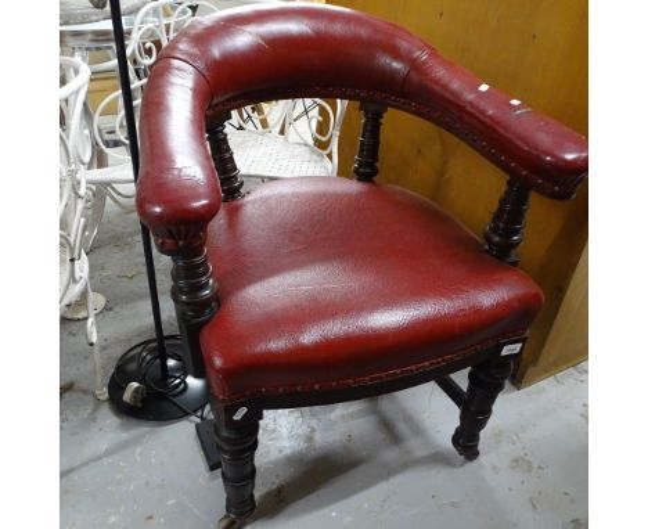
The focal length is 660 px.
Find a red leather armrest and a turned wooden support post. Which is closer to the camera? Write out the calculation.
Red leather armrest: pixel (500, 126), depth: about 103.9 cm
Turned wooden support post: pixel (191, 294), depth: about 91.2 cm
Comparison: 91.2 < 103.9
Closer to the camera: turned wooden support post
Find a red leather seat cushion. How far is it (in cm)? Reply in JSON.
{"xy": [348, 288], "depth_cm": 100.9}
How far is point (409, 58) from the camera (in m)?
1.19
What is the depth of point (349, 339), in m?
0.95
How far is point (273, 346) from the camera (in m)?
0.93
